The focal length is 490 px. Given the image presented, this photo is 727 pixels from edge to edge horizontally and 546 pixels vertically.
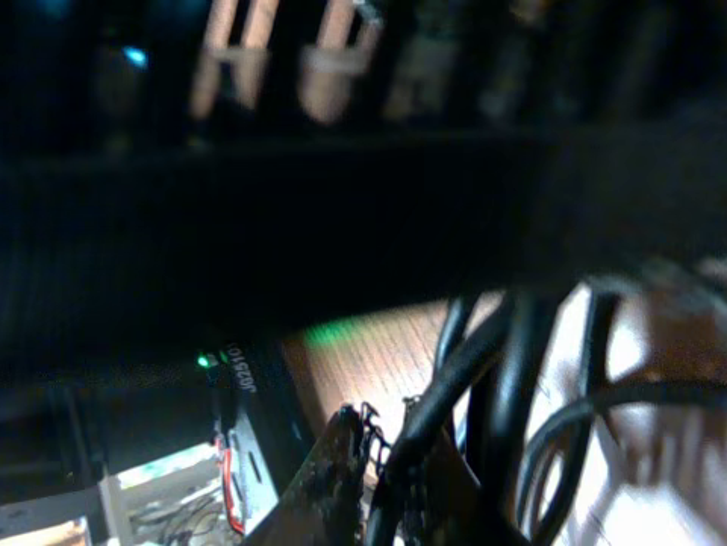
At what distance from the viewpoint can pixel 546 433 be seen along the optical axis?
0.127m

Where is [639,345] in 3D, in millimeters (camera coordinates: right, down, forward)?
(60, 16, 105)

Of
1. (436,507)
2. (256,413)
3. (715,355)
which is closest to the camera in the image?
(436,507)

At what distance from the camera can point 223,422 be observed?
0.253 m

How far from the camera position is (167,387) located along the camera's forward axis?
25.0 centimetres

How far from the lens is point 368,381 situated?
19.7cm

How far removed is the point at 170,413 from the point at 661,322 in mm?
226

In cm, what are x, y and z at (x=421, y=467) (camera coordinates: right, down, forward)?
(0.8, 2.7, 6.8)

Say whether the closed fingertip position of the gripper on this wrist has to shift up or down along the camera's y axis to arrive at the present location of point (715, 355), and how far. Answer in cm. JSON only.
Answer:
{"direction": "up", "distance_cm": 1.8}

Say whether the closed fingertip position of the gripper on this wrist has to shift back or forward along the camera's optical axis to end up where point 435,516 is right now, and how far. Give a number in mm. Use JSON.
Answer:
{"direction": "back", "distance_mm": 38}

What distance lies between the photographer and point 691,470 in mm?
99

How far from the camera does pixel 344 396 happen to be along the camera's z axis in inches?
8.48

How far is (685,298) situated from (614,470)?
0.045m

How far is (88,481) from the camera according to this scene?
8.82 inches

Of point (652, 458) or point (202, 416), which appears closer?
point (652, 458)

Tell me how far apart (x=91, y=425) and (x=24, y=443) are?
0.026 meters

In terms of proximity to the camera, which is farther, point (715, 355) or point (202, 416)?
point (202, 416)

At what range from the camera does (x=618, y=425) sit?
11.1 cm

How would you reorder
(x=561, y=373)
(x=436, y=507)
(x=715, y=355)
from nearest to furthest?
1. (x=436, y=507)
2. (x=715, y=355)
3. (x=561, y=373)

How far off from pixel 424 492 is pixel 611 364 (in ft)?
0.227

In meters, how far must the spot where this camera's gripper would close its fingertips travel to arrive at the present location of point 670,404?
0.064

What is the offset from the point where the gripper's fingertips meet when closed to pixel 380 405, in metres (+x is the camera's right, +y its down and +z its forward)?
(0.006, 0.017, 0.098)

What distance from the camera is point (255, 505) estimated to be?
235 mm

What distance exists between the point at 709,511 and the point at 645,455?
1.4cm

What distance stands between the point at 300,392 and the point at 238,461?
0.153 ft

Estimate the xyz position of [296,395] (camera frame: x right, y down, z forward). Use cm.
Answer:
(-3.4, 6.2, 25.3)

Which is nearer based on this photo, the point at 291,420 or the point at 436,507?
the point at 436,507
